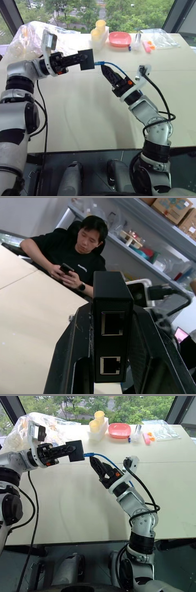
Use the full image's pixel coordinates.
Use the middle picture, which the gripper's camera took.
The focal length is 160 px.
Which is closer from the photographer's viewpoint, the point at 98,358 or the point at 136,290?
the point at 98,358

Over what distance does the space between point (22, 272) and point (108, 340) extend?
0.598 m

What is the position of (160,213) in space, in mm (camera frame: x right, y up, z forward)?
(552, 730, 1424)

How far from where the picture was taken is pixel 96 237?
3.526 feet

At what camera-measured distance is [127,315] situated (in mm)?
82

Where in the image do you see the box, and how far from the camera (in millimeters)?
[111, 320], 82 millimeters

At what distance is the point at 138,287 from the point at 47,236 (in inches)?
38.77

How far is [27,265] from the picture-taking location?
2.240 feet

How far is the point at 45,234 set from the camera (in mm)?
1043

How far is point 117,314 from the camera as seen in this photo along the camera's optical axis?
0.268ft

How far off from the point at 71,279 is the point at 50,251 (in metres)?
0.289

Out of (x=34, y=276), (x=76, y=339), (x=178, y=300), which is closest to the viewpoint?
(x=76, y=339)

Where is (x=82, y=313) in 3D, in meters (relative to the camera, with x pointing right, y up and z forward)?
(-0.007, -0.008, 0.079)

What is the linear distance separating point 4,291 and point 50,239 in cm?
71.2

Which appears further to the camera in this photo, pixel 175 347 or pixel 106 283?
pixel 106 283

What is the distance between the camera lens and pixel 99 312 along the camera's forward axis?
81 millimetres

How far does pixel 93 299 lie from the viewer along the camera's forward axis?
7.9cm

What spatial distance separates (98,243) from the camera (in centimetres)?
112.7
